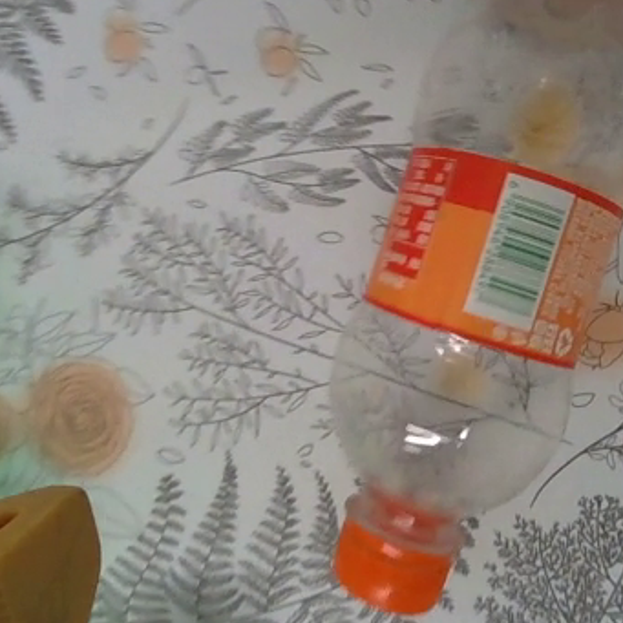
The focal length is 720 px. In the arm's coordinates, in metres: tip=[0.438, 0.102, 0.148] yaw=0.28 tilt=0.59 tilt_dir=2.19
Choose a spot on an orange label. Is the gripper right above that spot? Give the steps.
Orange label: pixel (490, 262)
Where the gripper would land: (447, 431)
Error right in the picture ≈ 0.013 m
Error up in the picture ≈ 0.040 m
Picture right, in the arm's axes = (cos(yaw), sin(yaw)) = (cos(0.28), sin(0.28)) = (0.961, 0.276)
Picture up, in the arm's axes = (-sin(yaw), cos(yaw)) = (-0.276, 0.961)
Move = error right × picture right + error up × picture up = 0.013 × (0.961, 0.276) + 0.040 × (-0.276, 0.961) = (0.001, 0.042) m
New position = tip + move = (0.438, 0.102) + (0.001, 0.042) = (0.439, 0.144) m
Length of the move = √(0.001² + 0.042²) = 0.042 m
Lined up (within 0.02 m)? 0.042 ≥ 0.02, so no
